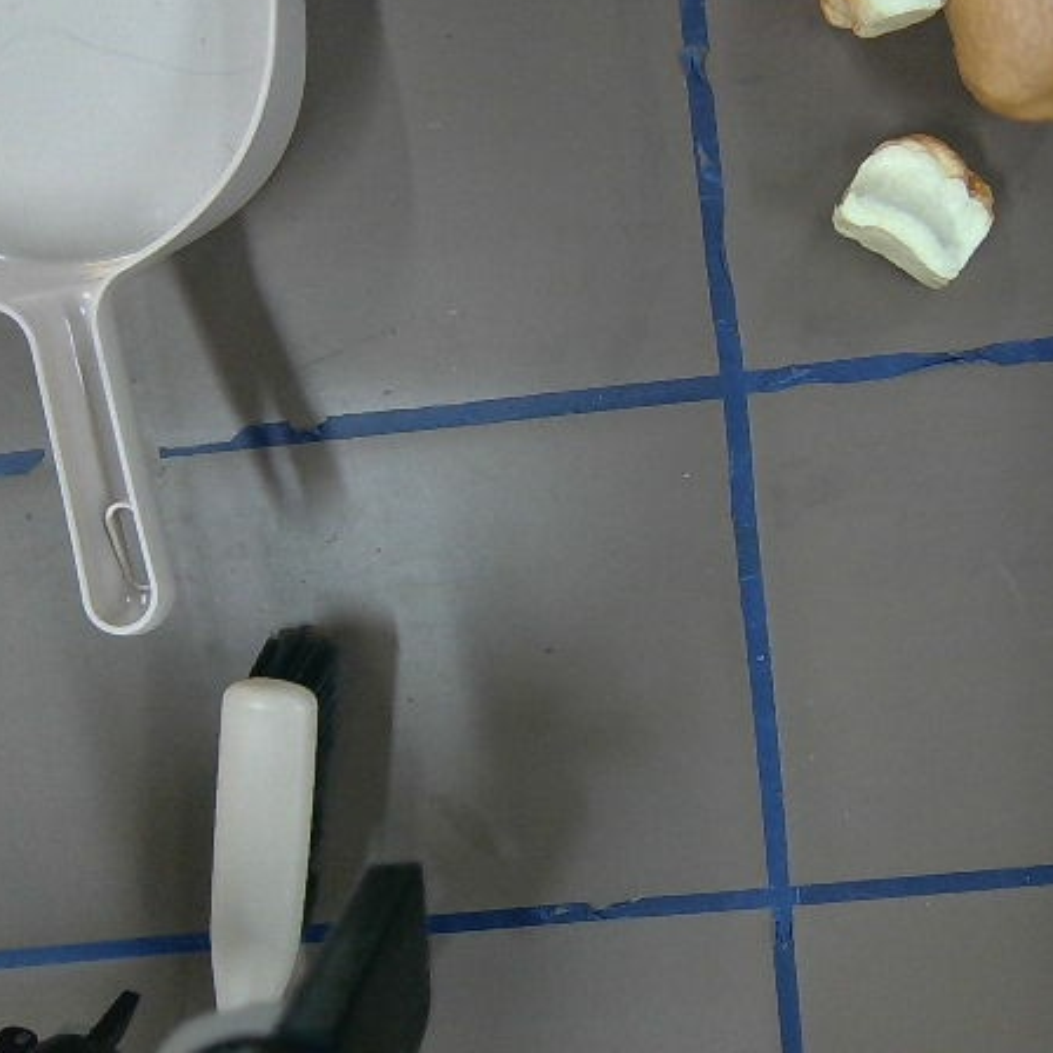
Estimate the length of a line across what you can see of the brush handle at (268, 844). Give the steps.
Actual span ≈ 3.8 cm
Edges: (214, 842), (308, 847)
Apparent span = √((308 - 214)² + (847 - 842)²) = 94 px
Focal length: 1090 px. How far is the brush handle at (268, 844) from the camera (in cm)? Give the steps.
Distance = focal length · actual span / apparent span = 1090 · 3.8 / 94 = 44.1 cm
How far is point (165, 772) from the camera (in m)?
0.505
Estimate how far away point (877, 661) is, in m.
0.480
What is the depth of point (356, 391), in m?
0.465
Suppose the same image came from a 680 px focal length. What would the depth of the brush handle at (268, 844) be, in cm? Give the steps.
Distance = focal length · actual span / apparent span = 680 · 3.8 / 94 = 27.5 cm
